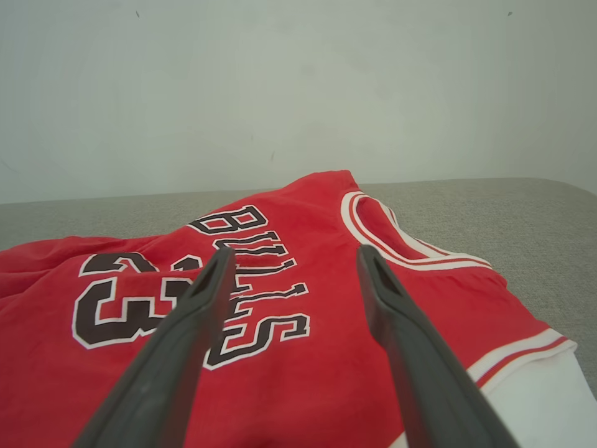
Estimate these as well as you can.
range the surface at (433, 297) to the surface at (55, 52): 69 centimeters
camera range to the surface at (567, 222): 29 centimeters
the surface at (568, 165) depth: 49 centimeters
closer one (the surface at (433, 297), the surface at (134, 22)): the surface at (433, 297)
